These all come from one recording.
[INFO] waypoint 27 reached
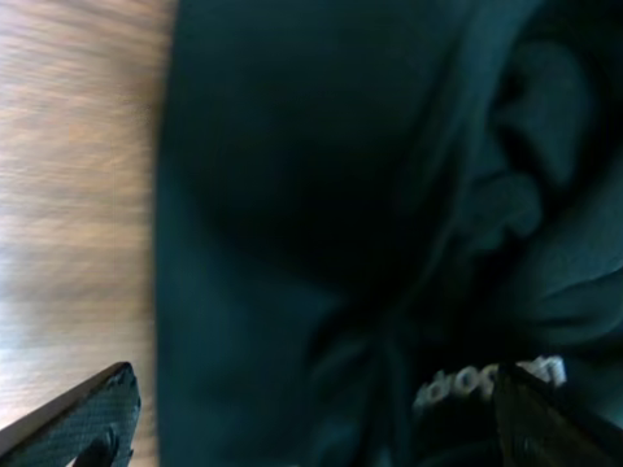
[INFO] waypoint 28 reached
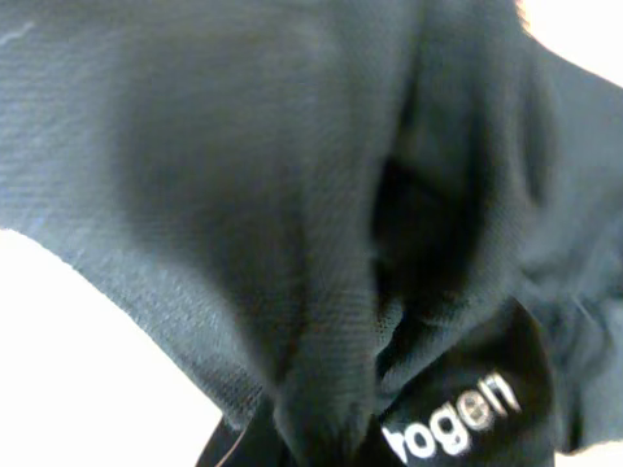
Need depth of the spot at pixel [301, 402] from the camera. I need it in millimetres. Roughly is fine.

74 millimeters

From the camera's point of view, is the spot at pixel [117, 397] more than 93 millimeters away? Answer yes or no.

yes

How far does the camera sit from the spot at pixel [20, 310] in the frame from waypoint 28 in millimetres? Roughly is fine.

198 millimeters

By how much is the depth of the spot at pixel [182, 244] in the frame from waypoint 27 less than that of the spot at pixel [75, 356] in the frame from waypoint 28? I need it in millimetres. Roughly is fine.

102 millimeters

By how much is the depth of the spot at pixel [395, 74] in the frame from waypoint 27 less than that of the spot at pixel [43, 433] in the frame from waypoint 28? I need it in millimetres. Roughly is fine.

115 millimeters

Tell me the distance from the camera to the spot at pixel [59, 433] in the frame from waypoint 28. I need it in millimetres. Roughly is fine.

229 millimeters

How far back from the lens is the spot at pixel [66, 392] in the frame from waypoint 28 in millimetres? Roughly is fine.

220 millimeters

